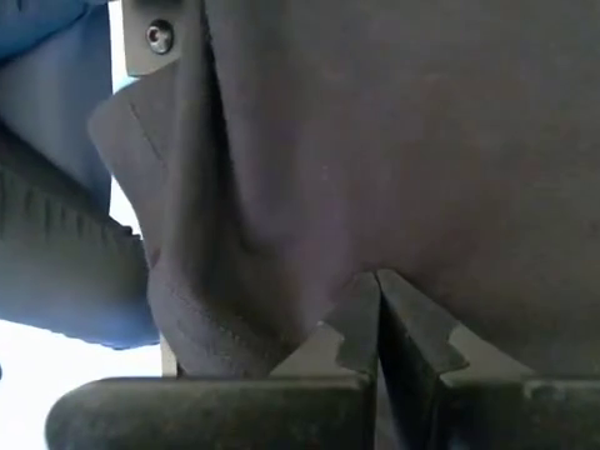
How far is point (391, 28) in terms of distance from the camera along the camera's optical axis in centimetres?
10.5

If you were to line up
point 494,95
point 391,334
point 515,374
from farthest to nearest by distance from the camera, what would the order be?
1. point 494,95
2. point 391,334
3. point 515,374

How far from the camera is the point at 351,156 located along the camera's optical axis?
0.112 meters

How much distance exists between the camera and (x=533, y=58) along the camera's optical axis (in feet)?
0.323

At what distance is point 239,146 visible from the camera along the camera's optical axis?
119 millimetres

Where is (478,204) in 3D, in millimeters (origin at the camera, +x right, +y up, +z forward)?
(48, 6, 106)

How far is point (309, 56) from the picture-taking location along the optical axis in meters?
0.112

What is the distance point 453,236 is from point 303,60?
0.064 meters

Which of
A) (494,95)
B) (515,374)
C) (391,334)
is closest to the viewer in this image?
(515,374)

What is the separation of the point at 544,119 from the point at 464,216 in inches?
1.28

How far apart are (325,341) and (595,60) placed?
3.82 inches

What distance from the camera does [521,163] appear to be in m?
0.103

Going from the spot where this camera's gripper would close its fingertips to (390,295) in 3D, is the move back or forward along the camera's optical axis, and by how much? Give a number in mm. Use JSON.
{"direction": "back", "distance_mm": 21}

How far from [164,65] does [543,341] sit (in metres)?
0.134

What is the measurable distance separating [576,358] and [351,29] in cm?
10.7

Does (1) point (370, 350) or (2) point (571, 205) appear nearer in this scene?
(1) point (370, 350)

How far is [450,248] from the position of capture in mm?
108

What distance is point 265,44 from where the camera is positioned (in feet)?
0.369

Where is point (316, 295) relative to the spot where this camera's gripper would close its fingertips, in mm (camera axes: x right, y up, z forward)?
(-16, -2, 10)

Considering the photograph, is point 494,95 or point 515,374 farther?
point 494,95

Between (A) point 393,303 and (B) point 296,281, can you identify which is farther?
(B) point 296,281

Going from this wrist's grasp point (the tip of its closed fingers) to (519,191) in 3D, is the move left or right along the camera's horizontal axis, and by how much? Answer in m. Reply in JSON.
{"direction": "right", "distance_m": 0.037}

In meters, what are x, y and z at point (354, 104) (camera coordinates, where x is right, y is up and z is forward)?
(0.015, 0.033, 0.111)

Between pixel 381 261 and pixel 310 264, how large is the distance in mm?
21

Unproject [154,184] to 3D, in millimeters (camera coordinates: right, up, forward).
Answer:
(-44, 12, 129)

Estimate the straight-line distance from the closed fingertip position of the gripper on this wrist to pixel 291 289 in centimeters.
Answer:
2.7

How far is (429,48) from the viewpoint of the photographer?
0.104 meters
